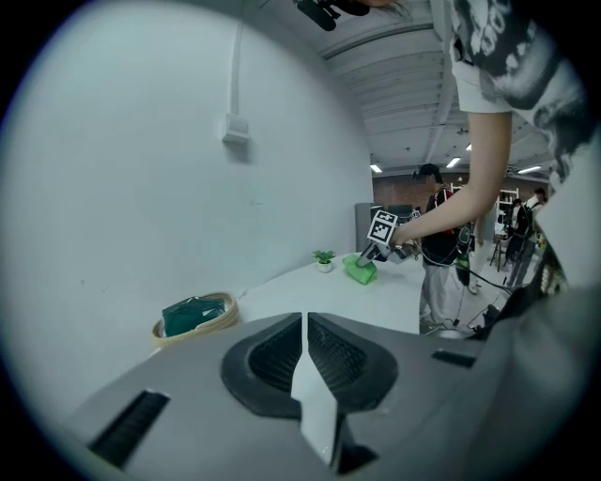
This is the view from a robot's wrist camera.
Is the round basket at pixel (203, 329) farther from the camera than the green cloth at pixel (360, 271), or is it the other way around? the green cloth
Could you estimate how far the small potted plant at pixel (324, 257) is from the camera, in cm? about 58.1 cm
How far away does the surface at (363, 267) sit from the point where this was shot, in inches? about 19.0 in
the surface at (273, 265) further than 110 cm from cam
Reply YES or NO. NO
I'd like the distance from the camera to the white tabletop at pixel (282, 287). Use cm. about 51.9 cm
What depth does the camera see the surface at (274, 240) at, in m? about 0.592 m
